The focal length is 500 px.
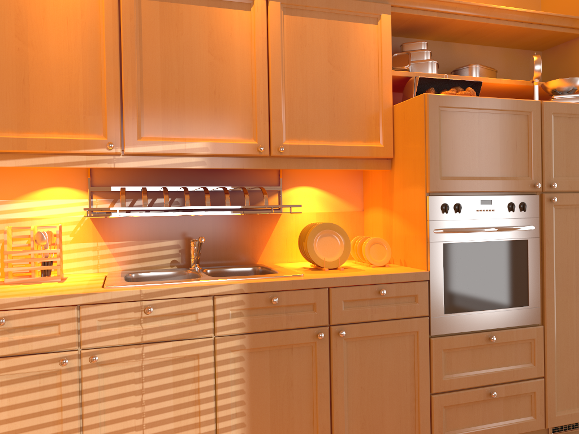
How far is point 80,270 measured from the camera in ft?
7.28

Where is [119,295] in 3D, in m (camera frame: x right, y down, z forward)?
(-0.58, 0.27, 1.70)

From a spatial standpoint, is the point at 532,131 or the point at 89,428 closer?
the point at 89,428

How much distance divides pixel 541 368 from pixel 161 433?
5.48 ft

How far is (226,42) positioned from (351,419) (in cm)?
162

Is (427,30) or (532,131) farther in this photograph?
(427,30)

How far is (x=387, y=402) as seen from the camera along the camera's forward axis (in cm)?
204

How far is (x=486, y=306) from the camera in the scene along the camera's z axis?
7.15 ft

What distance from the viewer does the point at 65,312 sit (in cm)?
165

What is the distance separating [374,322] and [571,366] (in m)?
1.06

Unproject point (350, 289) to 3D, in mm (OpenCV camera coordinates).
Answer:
(239, 286, 1971)

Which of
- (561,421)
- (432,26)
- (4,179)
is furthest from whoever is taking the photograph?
(432,26)

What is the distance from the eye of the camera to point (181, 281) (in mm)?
1836

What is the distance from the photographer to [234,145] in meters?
2.10

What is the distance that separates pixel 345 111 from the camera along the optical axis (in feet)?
7.42

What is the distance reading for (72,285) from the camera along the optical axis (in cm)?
187

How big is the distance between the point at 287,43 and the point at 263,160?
0.52 m

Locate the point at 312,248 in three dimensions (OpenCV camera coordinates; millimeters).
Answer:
(99, 139, 2177)

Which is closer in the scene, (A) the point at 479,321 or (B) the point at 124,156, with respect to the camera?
(B) the point at 124,156

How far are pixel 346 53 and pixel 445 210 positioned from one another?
830 mm

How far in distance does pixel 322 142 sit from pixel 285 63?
0.38 meters

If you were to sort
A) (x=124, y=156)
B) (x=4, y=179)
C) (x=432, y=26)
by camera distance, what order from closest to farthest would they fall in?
(x=124, y=156) < (x=4, y=179) < (x=432, y=26)

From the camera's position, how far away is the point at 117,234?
2265mm
